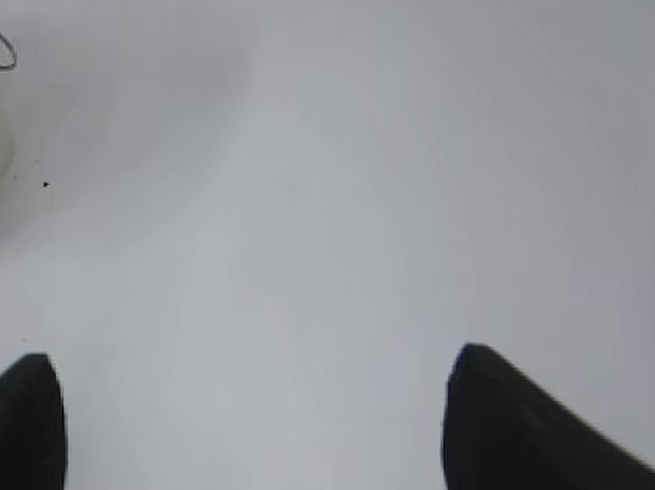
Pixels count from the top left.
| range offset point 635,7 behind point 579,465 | 47.2 cm |
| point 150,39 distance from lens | 50.3 cm |
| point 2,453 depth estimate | 9.0 cm |
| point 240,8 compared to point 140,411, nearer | point 140,411 |
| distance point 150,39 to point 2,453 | 45.0 cm |
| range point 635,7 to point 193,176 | 34.0 cm |
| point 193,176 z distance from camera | 43.5 cm |
